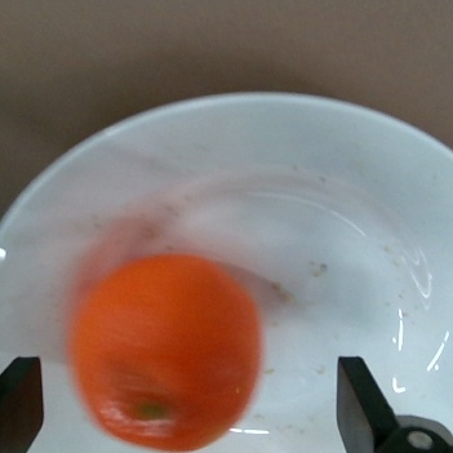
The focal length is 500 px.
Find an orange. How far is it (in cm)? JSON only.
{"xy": [164, 334], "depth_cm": 18.6}
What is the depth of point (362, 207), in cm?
19.7
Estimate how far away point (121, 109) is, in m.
0.198
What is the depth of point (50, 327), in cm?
21.1
